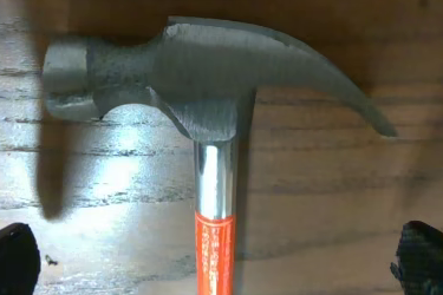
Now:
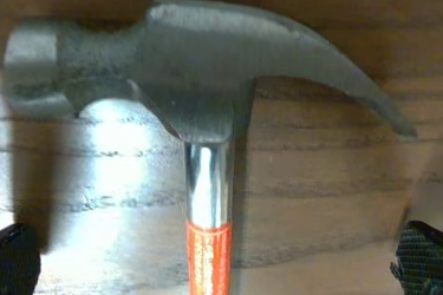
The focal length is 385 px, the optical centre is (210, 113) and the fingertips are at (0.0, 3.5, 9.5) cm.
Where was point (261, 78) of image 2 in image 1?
[261, 86]
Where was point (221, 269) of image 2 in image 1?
[226, 258]
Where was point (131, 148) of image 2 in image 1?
[145, 147]
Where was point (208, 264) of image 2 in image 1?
[214, 253]
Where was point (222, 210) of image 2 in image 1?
[227, 203]
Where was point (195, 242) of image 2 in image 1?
[203, 232]
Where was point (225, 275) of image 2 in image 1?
[229, 264]
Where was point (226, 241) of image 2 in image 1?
[230, 232]
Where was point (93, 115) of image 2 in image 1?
[113, 118]
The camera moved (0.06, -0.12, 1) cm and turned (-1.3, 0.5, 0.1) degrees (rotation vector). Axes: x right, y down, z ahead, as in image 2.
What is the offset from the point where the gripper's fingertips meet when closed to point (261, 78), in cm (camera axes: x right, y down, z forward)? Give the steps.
Same point in image 1: (261, 86)
Lens distortion: small
With the camera's turn undone = (261, 86) rotated by (1.3, -0.5, -0.1) degrees = (258, 77)
Parallax in x = 258 − 261 = -3 px, too small to triangulate
Estimated depth ≈ 7.5 cm
Right of the camera = (x − centre x) × depth / focal length = (261 − 210) × 7.5 / 385 = 1.0 cm
Down from the camera = (y − centre y) × depth / focal length = (78 − 113) × 7.5 / 385 = -0.7 cm
Offset = (right, down, depth) − fingertips = (1.0, -0.7, 7.5) − (0.0, 3.5, 9.5) = (1.0, -4.2, -2.0) cm
Between the fingers? no
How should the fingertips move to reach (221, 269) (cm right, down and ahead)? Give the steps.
Same point in image 1: (226, 258)
Lens distortion: small
With the camera's turn undone = (226, 258) rotated by (1.3, -0.5, -0.1) degrees = (223, 248)
Parallax in y = 248 − 269 = -21 px
Pixels from centre = 248 − 113 = 135 px
Depth = (focal length × move down − pixels from centre × move ahead) / parallax = (385 × (-0.12) − 135 × 1) / (-21) = (-46.2 − 135) / (-21) = -181.2 / (-21) = 8.6 cm
Right of the camera = (x − centre x) × depth / focal length = (221 − 210) × 8.6 / 385 = 0.2 cm
Down from the camera = (y − centre y) × depth / focal length = (269 − 113) × 8.6 / 385 = 3.5 cm
Offset = (right, down, depth) − fingertips = (0.2, 3.5, 8.6) − (0.0, 3.5, 9.5) = (0.2, 0.0, -0.9) cm
Between the fingers? yes
